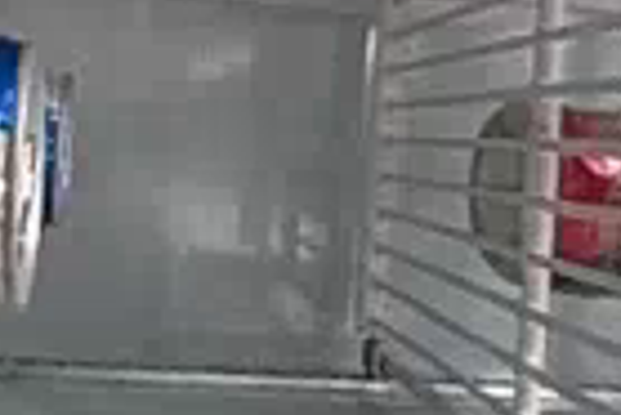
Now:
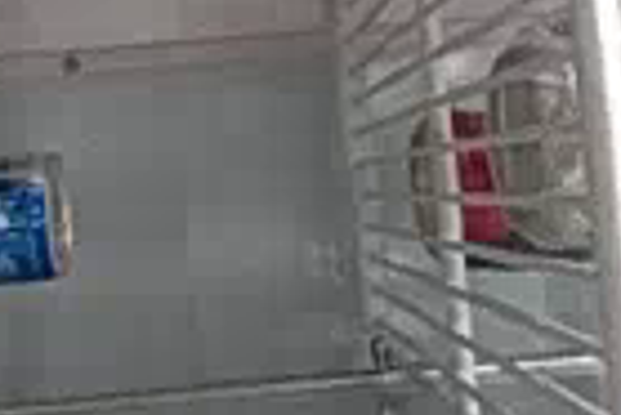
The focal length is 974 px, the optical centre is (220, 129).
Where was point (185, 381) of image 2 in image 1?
[146, 355]
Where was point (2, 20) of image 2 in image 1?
out of view
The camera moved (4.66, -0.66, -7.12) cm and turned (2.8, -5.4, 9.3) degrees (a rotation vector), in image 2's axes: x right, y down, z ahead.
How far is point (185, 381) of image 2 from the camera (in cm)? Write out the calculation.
In image 1: (146, 355)
Lens distortion: small
Without the rotation = (146, 355) rotated by (-2.8, 5.4, -9.3) degrees = (279, 407)
Shift in x = 279 − 185 = 94 px
Pixels from centre = 279 − 220 = 59 px
Depth = (focal length × move right − pixels from centre × move ahead) / shift = (974 × 4.66 − 59 × (-7.12)) / 94 = (4538.84 − (-420.08)) / 94 = 4958.92 / 94 = 52.8 cm
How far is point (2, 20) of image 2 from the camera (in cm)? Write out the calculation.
In image 1: out of view, so can't triangulate
Estimated depth ≈ 53.5 cm
